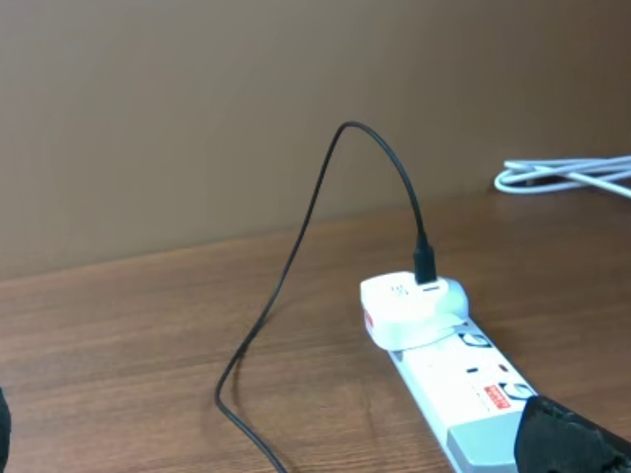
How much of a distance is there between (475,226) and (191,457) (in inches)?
15.01

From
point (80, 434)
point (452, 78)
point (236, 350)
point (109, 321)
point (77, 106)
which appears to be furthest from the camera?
point (452, 78)

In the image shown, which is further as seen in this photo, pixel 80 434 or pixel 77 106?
pixel 77 106

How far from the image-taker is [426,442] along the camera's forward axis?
32.7cm

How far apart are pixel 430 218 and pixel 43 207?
44.2 cm

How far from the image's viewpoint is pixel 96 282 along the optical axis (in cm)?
57.1

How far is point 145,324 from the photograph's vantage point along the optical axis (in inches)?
18.90

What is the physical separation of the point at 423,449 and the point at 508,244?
0.28m

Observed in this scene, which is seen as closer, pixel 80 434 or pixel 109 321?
pixel 80 434

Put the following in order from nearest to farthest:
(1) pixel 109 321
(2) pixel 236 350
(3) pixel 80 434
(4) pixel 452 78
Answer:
1. (3) pixel 80 434
2. (2) pixel 236 350
3. (1) pixel 109 321
4. (4) pixel 452 78

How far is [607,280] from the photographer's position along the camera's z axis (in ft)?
1.51

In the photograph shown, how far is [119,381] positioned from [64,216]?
263mm

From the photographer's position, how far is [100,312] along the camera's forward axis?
1.666 ft

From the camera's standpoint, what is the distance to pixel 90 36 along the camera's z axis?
20.27 inches

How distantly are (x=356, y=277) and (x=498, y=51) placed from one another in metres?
0.30

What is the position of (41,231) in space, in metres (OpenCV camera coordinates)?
(-0.322, -0.006, 0.590)

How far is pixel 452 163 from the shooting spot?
2.107 feet

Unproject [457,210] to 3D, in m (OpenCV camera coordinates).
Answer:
(0.161, -0.030, 0.622)

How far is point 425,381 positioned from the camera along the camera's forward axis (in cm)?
34.3

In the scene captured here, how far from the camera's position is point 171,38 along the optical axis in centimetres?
53.0

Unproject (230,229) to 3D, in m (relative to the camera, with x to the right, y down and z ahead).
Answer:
(-0.104, -0.008, 0.630)

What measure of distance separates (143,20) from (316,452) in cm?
43.8

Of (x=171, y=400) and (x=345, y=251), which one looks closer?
(x=171, y=400)
